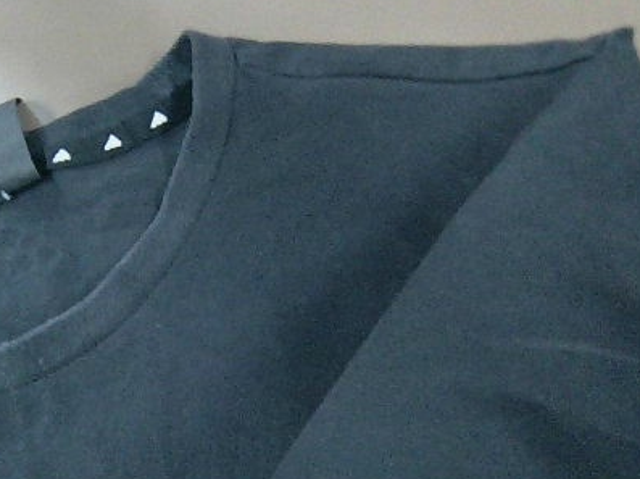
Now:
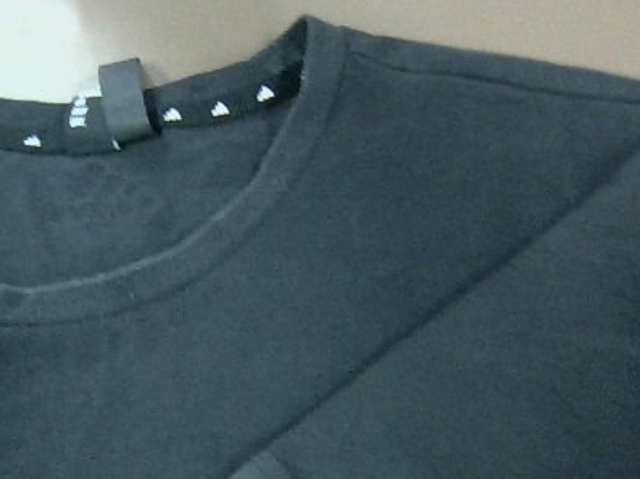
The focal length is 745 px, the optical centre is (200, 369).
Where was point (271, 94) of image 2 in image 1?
[164, 118]
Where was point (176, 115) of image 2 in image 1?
[65, 155]
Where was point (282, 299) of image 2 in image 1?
[203, 342]
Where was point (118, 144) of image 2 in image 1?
[8, 194]
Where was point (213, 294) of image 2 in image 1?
[129, 347]
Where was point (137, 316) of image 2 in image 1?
[50, 383]
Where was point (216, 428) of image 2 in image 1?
out of view
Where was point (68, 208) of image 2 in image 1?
out of view
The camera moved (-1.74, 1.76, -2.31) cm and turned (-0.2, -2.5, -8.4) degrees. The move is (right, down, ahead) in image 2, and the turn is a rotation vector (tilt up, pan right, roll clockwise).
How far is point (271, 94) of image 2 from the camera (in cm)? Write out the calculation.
In image 1: (164, 118)
Lens distortion: small
With the camera's turn undone = (164, 118) rotated by (0.2, 2.5, 8.4) degrees = (234, 115)
Shift in x = 234 - 271 = -37 px
Pixels from centre = 234 - 200 = 34 px
Depth = (focal length * move right - pixels from centre * move ahead) / shift = (745 * (-1.74) - 34 * (-2.31)) / (-37) = (-1296.3 - (-78.54)) / (-37) = -1217.76 / (-37) = 32.9 cm
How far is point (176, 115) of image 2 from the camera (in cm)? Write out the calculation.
In image 1: (65, 155)
Lens distortion: small
With the camera's turn undone = (65, 155) rotated by (0.2, 2.5, 8.4) degrees = (131, 139)
Shift in x = 131 - 176 = -45 px
Pixels from centre = 131 - 200 = -69 px
Depth = (focal length * move right - pixels from centre * move ahead) / shift = (745 * (-1.74) - (-69) * (-2.31)) / (-45) = (-1296.3 - 159.39) / (-45) = -1455.69 / (-45) = 32.3 cm
